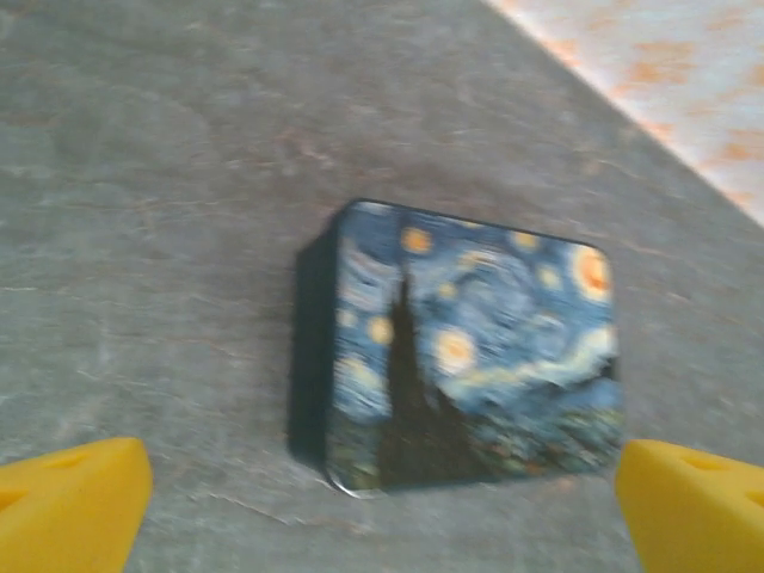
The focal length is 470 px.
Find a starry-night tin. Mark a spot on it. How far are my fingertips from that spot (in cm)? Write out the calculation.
Where the fingertips would meet: pixel (382, 461), depth ≈ 9.4 cm
Starry-night tin: pixel (466, 347), depth ≈ 22.4 cm
Forward = object depth - fingertip depth = 22.4 - 9.4 = 13.0 cm
Right of the fingertips ≈ 4.2 cm
Down from the fingertips ≈ -0.6 cm
Straight-line distance = √(forward² + right² + down²) = √(13.0² + 4.2² + (-0.6)²) = 13.7 cm
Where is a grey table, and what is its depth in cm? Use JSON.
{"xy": [155, 178], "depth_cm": 24.9}
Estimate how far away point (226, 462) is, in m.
0.24
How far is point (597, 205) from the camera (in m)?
0.41
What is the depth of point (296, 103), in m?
0.29
